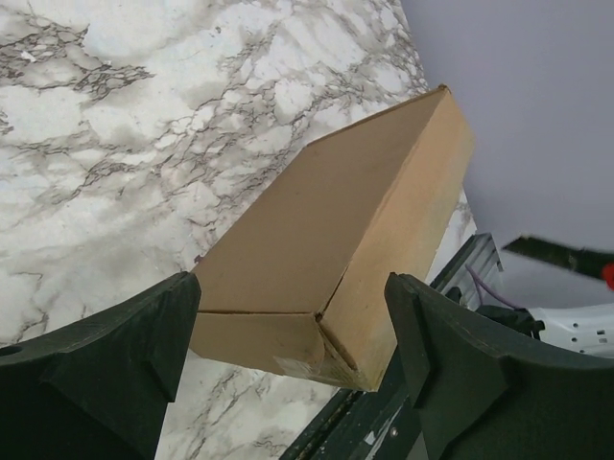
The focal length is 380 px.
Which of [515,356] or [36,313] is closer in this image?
[515,356]

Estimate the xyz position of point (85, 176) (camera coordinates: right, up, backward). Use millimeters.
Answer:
(-170, 44, -283)

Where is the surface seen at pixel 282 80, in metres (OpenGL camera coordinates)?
(-0.033, 0.185, -0.448)

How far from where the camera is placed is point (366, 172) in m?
0.279

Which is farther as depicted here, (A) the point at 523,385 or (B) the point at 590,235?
(B) the point at 590,235

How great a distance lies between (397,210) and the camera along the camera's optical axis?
0.777 ft

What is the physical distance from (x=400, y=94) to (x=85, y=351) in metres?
0.654

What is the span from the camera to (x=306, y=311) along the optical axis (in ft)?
0.609

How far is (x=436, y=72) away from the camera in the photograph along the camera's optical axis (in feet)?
2.380

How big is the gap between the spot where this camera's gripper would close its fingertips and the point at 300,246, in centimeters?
9.8

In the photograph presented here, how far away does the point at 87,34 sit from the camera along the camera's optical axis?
11.83 inches

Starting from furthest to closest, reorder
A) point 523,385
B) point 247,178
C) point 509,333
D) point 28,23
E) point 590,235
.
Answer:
point 590,235 → point 247,178 → point 28,23 → point 509,333 → point 523,385

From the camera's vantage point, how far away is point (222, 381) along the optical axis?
335 mm

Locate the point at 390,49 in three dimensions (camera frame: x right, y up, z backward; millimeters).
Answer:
(139, 319, -643)

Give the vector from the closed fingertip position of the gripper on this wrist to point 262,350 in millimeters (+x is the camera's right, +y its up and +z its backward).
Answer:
(-23, -54, -86)

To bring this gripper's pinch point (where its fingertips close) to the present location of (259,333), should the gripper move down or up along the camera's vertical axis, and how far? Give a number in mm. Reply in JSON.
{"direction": "down", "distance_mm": 39}

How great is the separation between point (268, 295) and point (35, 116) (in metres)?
0.216

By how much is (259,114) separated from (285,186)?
0.330 feet

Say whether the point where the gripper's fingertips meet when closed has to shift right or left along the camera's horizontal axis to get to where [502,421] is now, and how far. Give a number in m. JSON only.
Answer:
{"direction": "right", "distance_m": 0.042}

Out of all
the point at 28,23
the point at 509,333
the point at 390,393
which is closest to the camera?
the point at 509,333

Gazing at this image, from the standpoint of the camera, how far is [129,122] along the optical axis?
0.313m

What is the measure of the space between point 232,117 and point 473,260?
1.839 ft

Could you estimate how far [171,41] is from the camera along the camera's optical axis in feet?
1.153

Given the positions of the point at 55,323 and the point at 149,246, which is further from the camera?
the point at 149,246

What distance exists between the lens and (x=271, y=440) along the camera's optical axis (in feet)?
1.182

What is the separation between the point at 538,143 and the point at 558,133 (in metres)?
0.033

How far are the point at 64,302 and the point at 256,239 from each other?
14.3 centimetres
